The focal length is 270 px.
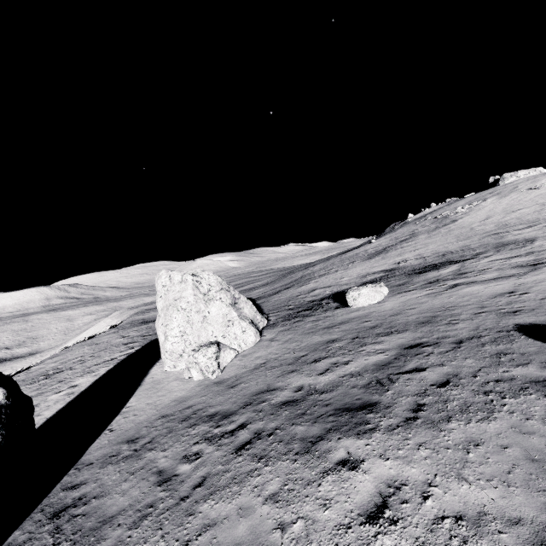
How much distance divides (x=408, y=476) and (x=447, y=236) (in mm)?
37550

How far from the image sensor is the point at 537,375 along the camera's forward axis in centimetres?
687

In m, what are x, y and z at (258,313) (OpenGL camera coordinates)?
(-0.99, -2.68, -18.06)

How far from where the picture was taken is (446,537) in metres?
4.11

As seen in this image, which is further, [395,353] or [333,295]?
[333,295]

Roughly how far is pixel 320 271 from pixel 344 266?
14.9 feet

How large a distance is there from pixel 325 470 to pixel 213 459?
362cm

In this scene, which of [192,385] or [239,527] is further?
[192,385]

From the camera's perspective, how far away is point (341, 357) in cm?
1116

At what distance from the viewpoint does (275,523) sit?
5.21 m

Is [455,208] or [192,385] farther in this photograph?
[455,208]

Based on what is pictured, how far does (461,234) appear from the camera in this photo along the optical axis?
34.5m

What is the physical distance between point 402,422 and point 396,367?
113 inches

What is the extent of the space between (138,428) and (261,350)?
6777 millimetres

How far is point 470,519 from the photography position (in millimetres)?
4195

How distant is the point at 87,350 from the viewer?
3534cm

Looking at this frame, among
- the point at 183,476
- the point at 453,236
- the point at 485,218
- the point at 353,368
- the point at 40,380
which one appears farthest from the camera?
the point at 485,218

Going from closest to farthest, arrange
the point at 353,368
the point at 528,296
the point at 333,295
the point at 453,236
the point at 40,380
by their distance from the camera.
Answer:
the point at 353,368, the point at 528,296, the point at 333,295, the point at 40,380, the point at 453,236

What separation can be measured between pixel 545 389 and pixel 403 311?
26.6 ft

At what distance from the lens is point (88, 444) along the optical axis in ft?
38.6

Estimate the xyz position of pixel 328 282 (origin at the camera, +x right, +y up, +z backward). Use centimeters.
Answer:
(623, -111, -3091)

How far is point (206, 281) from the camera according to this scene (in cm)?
1664

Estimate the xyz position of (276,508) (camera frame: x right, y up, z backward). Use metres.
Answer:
(0.08, -4.74, -5.49)
